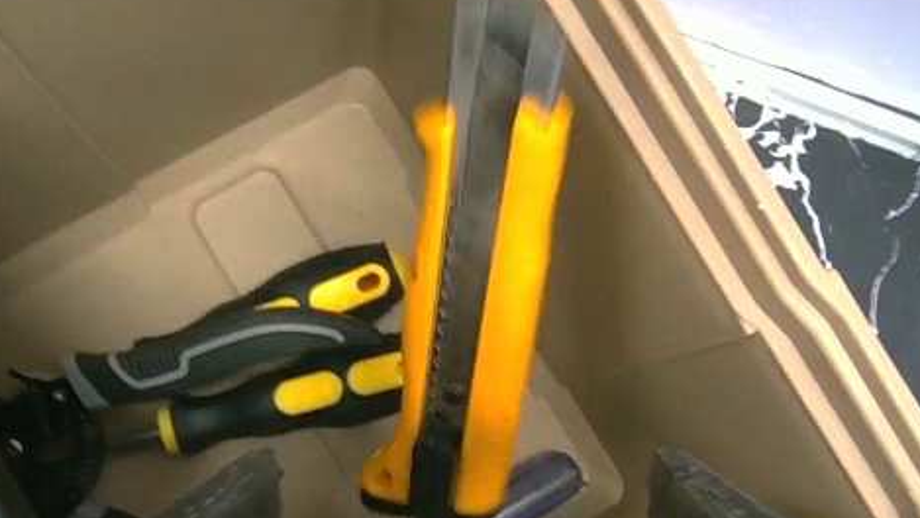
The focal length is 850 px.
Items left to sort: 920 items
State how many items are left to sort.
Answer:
920 items
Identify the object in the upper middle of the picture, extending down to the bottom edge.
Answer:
A utility knife
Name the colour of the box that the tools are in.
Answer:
Tan
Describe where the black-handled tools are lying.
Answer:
On the bottom of a plastic bin
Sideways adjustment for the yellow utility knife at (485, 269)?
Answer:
0.5 centimetres to the right
